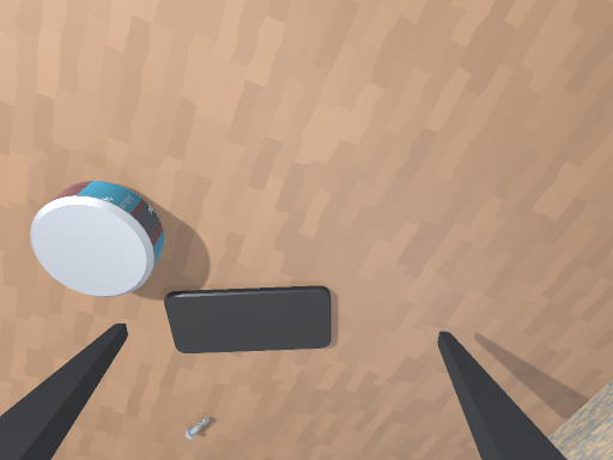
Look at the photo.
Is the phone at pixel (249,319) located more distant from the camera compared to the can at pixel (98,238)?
yep
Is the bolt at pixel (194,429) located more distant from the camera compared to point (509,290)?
yep
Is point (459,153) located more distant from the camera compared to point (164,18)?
yep
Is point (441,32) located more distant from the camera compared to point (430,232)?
nope
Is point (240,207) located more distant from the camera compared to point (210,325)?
nope
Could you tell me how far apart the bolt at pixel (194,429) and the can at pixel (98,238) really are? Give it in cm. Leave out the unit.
25.4
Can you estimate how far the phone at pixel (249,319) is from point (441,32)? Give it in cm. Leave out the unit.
26.3
